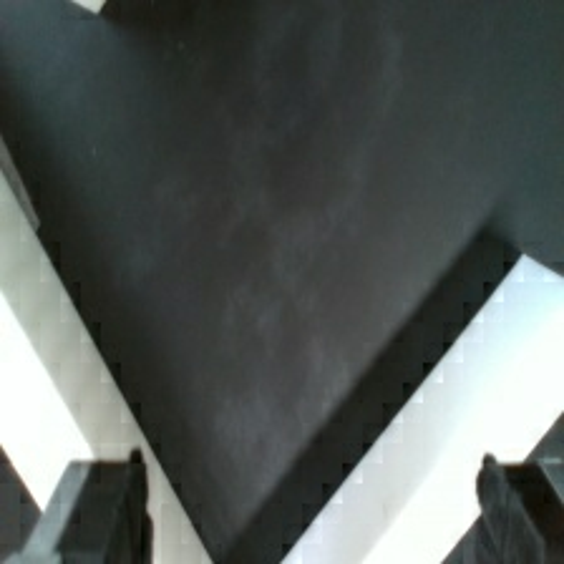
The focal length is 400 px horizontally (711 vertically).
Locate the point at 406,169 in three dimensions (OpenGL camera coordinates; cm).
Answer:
(4.6, 2.3, -15.3)

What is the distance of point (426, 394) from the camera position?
16.0 centimetres

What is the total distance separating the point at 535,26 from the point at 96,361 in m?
0.18

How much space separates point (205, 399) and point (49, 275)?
60mm

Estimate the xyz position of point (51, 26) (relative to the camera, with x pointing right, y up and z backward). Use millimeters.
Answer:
(-79, 47, -134)

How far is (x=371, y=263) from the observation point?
0.16m

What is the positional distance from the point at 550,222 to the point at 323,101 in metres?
0.10

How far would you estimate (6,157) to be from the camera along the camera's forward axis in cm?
13.7

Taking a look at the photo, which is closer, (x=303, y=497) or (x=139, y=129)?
(x=139, y=129)

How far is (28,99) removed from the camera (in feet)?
0.45

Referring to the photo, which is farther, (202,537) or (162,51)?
(202,537)

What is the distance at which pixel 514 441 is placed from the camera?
14.3 centimetres

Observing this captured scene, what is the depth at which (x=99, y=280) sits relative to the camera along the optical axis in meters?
0.15

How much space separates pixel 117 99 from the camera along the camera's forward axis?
13.9cm

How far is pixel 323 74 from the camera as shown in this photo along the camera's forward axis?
0.476ft

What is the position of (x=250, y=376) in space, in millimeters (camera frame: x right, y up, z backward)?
(-14, -22, -158)

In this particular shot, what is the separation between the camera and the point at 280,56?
0.468 ft

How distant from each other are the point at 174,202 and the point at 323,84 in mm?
60

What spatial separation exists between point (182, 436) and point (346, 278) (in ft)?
0.24

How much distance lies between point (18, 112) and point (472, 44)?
0.533ft

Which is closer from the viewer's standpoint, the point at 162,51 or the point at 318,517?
the point at 162,51
